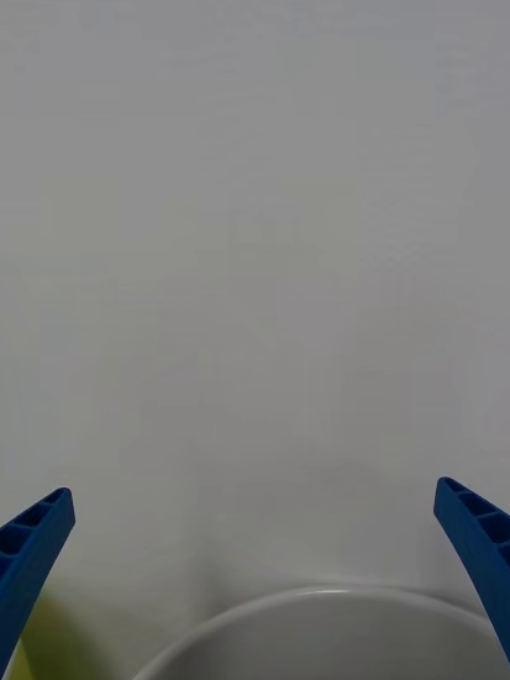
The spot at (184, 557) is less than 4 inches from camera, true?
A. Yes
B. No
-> B
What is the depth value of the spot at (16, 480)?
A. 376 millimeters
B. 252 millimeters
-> B
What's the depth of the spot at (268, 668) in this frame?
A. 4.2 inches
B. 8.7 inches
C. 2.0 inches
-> B
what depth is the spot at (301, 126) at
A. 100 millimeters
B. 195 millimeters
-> B
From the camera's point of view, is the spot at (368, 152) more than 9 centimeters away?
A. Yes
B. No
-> A
